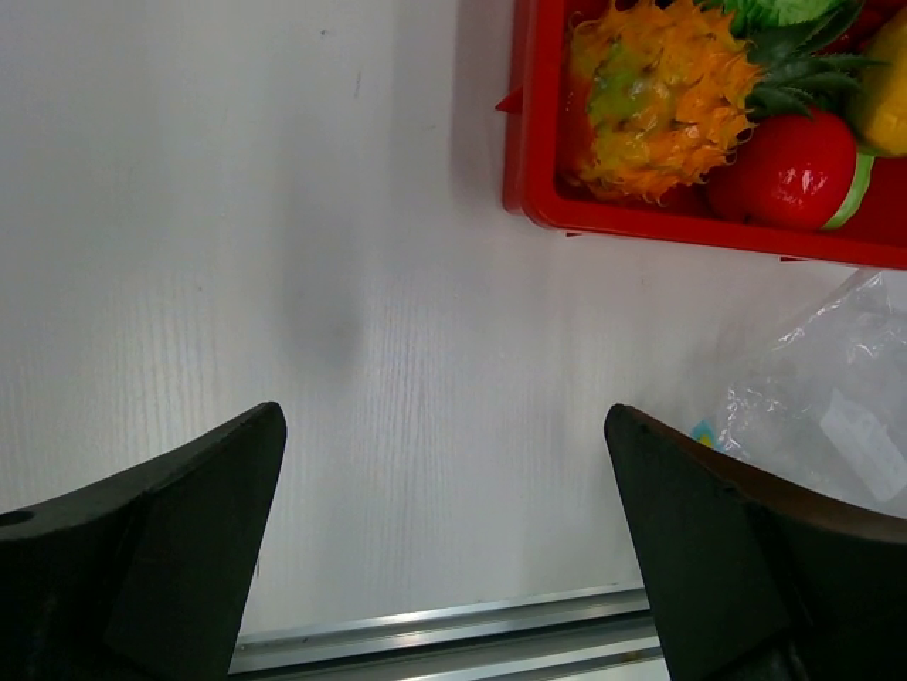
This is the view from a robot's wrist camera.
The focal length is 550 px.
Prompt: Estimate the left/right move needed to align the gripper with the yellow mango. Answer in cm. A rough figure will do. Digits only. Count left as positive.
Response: -24

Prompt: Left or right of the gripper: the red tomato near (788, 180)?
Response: right

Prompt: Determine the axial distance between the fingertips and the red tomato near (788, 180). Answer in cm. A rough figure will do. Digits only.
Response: 19

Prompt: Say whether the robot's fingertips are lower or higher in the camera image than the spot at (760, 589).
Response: higher

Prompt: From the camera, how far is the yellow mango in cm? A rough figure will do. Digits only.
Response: 31

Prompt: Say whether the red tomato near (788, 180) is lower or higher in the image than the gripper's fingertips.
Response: higher

